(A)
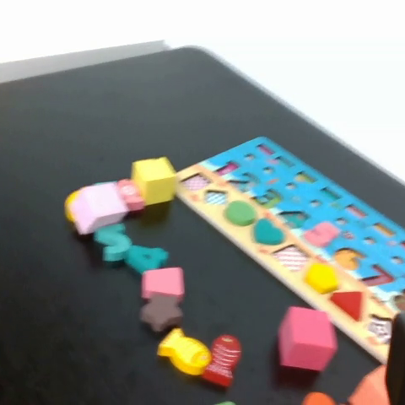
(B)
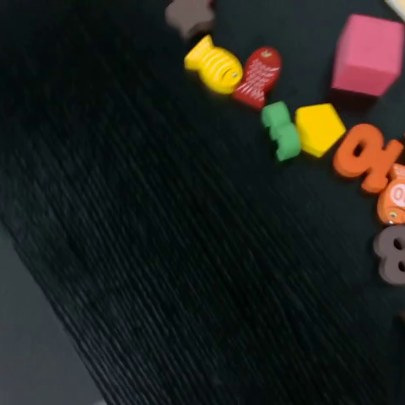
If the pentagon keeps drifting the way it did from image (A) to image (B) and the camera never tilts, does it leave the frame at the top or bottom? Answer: top
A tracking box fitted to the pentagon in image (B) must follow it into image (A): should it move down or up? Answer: down
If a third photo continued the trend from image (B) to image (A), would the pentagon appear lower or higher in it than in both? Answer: lower
